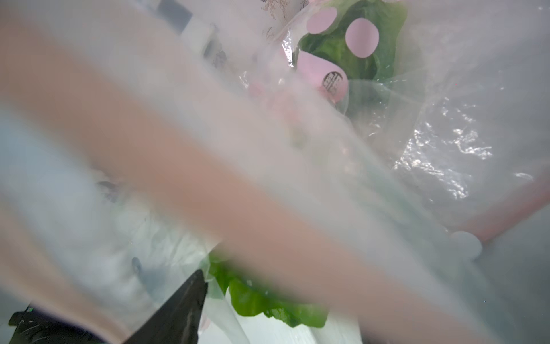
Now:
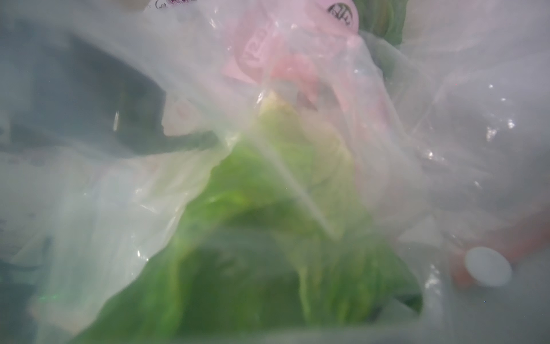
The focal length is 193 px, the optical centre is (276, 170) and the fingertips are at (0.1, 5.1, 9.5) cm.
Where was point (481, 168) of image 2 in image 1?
[465, 171]
